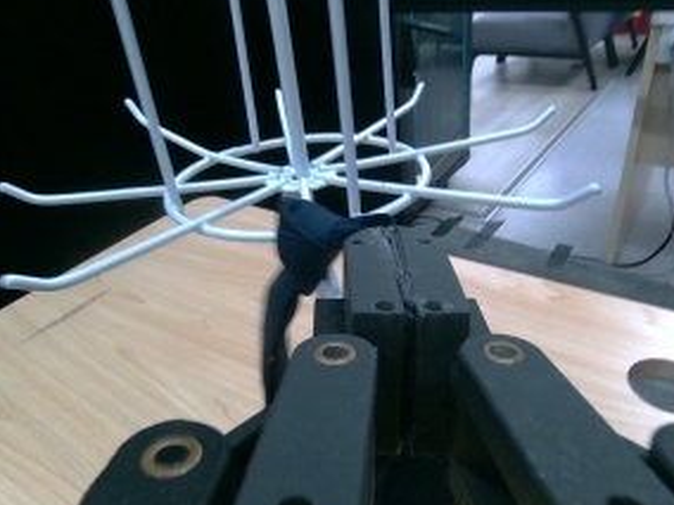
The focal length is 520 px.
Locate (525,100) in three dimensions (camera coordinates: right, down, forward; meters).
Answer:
(1.035, -0.834, 2.790)

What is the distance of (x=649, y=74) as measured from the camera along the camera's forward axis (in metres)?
1.180

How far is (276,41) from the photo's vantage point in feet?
0.579

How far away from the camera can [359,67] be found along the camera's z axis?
137.0cm

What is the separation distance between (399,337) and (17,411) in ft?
1.348

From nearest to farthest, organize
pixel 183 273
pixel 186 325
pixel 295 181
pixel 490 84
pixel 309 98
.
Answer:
pixel 295 181 → pixel 186 325 → pixel 183 273 → pixel 309 98 → pixel 490 84

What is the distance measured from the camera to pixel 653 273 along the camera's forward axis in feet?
4.711

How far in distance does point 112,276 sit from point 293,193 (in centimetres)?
41.1

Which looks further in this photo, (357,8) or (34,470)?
(357,8)

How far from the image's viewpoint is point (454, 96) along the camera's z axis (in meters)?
1.854

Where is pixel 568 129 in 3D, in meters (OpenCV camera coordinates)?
(1.082, -0.578, 2.373)

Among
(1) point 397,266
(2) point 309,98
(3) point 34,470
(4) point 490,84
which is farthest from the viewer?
(4) point 490,84

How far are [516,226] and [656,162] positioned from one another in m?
0.507

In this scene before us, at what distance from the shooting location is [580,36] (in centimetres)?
263.4

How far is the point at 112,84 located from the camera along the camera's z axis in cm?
109.1

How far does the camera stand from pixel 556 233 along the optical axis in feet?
5.453

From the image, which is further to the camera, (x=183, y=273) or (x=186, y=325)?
(x=183, y=273)

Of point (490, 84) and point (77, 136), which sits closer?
point (77, 136)

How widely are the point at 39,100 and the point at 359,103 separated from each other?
0.779 meters

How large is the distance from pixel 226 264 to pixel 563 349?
0.324 metres

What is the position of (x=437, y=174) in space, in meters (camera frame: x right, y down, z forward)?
(0.371, -0.288, 1.882)

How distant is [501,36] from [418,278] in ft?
9.886

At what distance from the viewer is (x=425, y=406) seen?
0.271 feet
